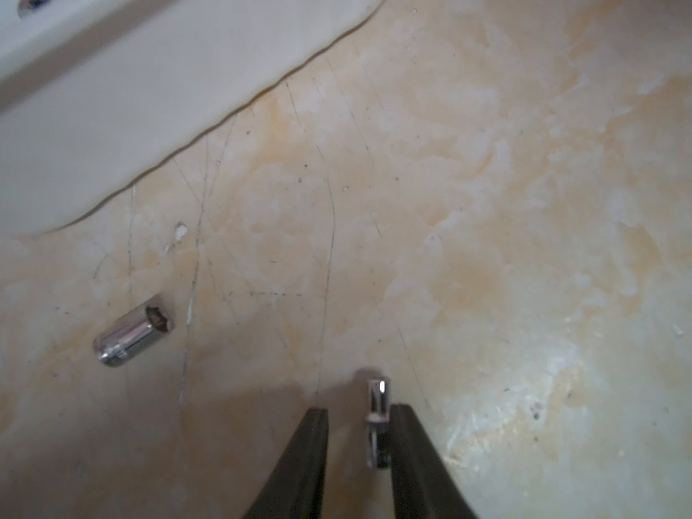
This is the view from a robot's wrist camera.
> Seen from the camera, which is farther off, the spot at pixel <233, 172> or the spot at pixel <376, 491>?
the spot at pixel <233, 172>
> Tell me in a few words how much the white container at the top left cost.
Can't tell from the photo
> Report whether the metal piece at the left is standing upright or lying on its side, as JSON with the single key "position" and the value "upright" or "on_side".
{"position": "on_side"}
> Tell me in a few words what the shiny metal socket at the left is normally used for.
Turning nuts and bolts
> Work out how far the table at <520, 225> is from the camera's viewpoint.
~11.9 centimeters
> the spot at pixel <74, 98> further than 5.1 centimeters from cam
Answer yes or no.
yes
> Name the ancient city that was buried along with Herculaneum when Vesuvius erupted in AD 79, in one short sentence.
The city was Pompeii.
